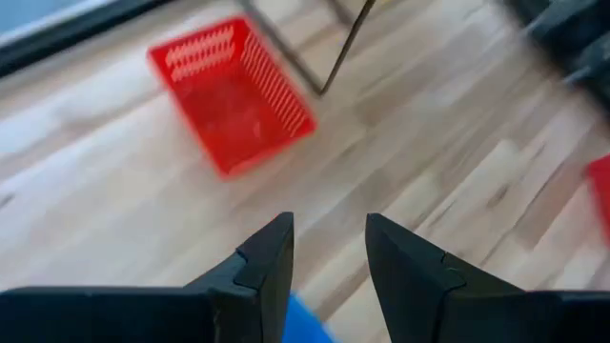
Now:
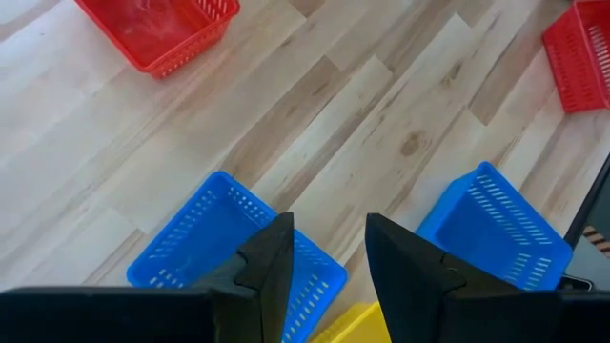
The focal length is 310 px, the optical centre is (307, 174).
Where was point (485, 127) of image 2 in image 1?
[529, 253]
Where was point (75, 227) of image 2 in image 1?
hidden
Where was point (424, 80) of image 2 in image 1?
[471, 200]
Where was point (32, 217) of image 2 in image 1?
hidden
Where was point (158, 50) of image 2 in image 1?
[235, 147]
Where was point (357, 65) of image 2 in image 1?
[410, 179]
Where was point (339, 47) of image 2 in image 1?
[395, 161]
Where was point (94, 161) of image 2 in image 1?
[159, 243]
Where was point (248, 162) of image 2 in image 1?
[298, 263]
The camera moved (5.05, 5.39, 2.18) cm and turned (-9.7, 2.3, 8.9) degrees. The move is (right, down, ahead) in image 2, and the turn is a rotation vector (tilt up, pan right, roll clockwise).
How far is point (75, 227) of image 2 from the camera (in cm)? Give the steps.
Same point in image 1: hidden, so can't triangulate
Depth by eye ≈ 28.8 cm
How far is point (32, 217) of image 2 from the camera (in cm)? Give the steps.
Same point in image 1: hidden, so can't triangulate
Depth by eye ≈ 28.1 cm
